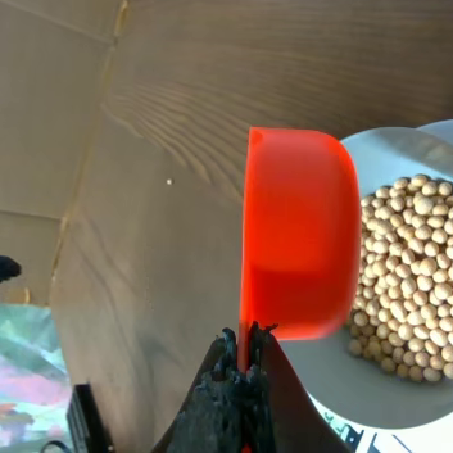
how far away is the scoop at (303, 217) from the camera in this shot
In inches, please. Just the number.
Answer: 4.5
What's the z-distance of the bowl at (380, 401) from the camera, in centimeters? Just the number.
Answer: 17.7
